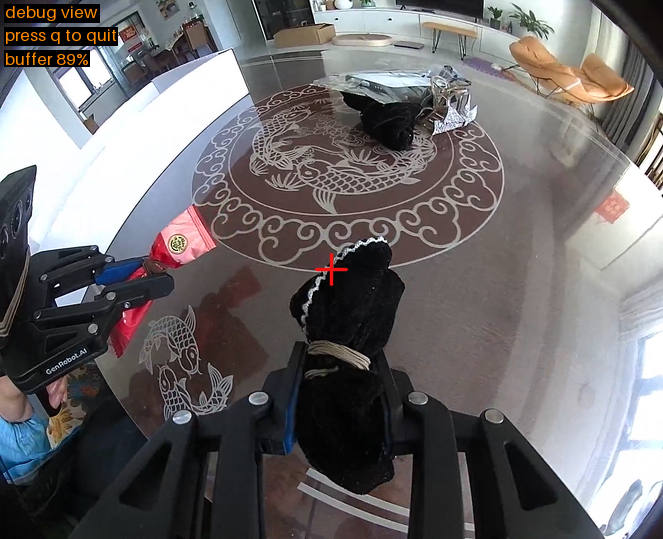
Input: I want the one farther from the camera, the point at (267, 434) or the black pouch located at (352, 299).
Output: black pouch located at (352, 299)
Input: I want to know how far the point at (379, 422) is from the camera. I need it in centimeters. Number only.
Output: 7.9
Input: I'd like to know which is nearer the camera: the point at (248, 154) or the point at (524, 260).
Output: point at (524, 260)
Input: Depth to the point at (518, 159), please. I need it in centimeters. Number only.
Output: 21.5
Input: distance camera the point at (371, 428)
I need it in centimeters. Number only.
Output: 7.8
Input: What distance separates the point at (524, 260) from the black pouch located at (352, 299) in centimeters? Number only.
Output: 17.0
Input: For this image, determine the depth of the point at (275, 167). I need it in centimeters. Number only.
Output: 24.5
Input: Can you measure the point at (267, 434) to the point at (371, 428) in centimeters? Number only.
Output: 3.5
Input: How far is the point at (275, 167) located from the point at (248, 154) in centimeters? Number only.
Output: 5.5
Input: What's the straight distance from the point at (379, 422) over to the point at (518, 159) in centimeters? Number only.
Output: 31.0
